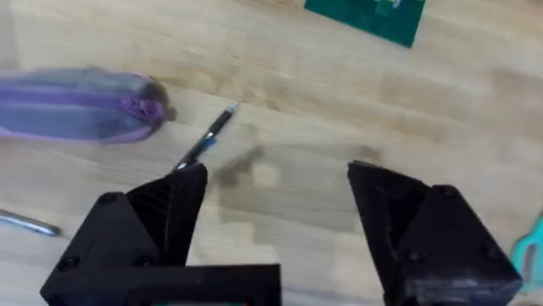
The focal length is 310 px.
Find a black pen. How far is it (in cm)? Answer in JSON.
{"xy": [204, 140], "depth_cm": 39.1}
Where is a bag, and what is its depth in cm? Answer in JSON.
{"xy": [81, 105], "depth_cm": 29.6}
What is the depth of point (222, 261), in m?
0.39
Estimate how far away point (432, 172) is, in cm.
43.0
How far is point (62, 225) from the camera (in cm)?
37.2
